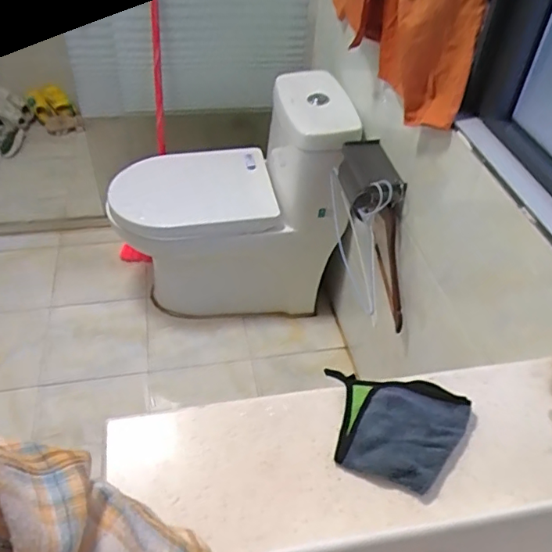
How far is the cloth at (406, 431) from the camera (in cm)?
58.1
